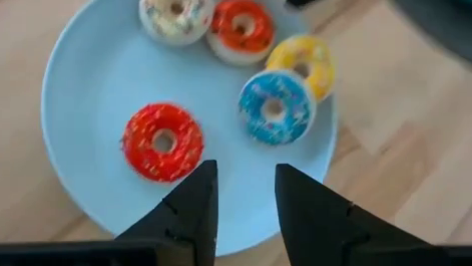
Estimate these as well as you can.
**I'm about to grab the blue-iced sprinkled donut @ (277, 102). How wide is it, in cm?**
4.6 cm

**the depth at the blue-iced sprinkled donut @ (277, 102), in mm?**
210 mm

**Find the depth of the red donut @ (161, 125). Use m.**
0.195 m

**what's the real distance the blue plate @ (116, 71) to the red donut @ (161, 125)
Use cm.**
5.2 cm

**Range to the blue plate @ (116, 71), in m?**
0.215 m

